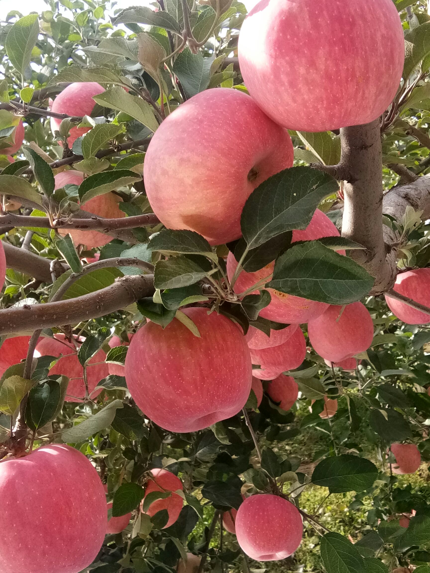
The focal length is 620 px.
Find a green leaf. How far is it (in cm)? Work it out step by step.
Location: (320, 275)
Endpoints: (275, 266), (372, 284)
Span in the image = √((372 - 275)² + (284 - 266)²) = 99 px
True span ≈ 5.6 cm
Depth = focal length · true span / span in the image = 620 · 5.6 / 99 = 35.1 cm
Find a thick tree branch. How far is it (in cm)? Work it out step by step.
Location: (366, 202)
Endpoints: (356, 126), (378, 293)
Span in the image = √((378 - 356)² + (293 - 126)²) = 168 px
True span ≈ 11.8 cm
Depth = focal length · true span / span in the image = 620 · 11.8 / 168 = 43.5 cm
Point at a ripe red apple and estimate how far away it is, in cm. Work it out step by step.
Location: (212, 162)
Endpoints: (166, 226), (255, 105)
Span in the image = √((255 - 166)² + (226 - 105)²) = 150 px
True span ≈ 8.9 cm
Depth = focal length · true span / span in the image = 620 · 8.9 / 150 = 36.8 cm
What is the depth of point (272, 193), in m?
0.357
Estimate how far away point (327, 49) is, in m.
0.333
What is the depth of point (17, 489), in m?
0.408
